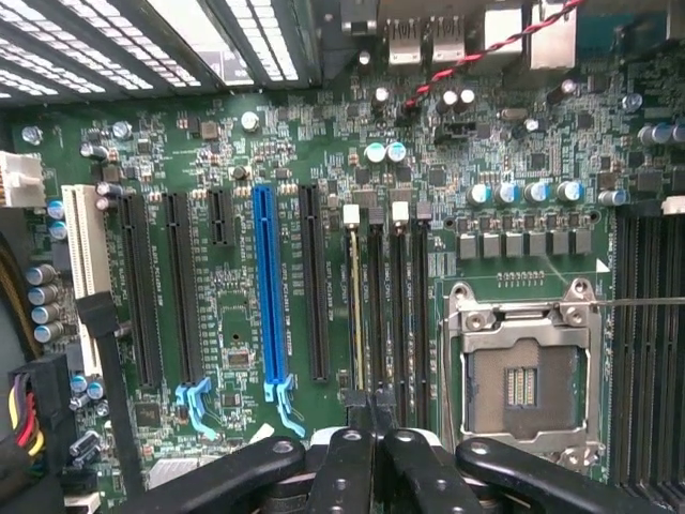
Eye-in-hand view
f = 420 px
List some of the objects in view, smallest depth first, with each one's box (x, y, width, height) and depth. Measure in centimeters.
- silver capacitor: [598, 190, 30, 17], 18.4 cm
- silver capacitor: [557, 181, 25, 21], 18.4 cm
- white PCI slot: [62, 184, 49, 192], 18.4 cm
- silver capacitor: [466, 184, 23, 23], 18.5 cm
- black PCI slot: [209, 188, 26, 58], 18.6 cm
- black PCI slot: [164, 193, 39, 189], 18.9 cm
- green motherboard: [13, 58, 665, 427], 19.1 cm
- silver capacitor: [25, 263, 32, 23], 19.2 cm
- black power connector: [9, 353, 68, 121], 19.2 cm
- black PCI slot: [299, 185, 31, 197], 19.3 cm
- black RAM slot: [390, 231, 20, 195], 19.3 cm
- black RAM slot: [119, 195, 44, 193], 19.4 cm
- blue PCI slot: [252, 185, 53, 252], 19.4 cm
- silver capacitor: [31, 303, 30, 21], 19.5 cm
- silver capacitor: [34, 321, 30, 23], 19.5 cm
- black RAM slot: [367, 225, 19, 164], 19.6 cm
- silver capacitor: [28, 284, 31, 22], 19.6 cm
- black RAM slot: [412, 222, 18, 207], 19.7 cm
- silver CPU socket: [445, 278, 159, 193], 20.0 cm

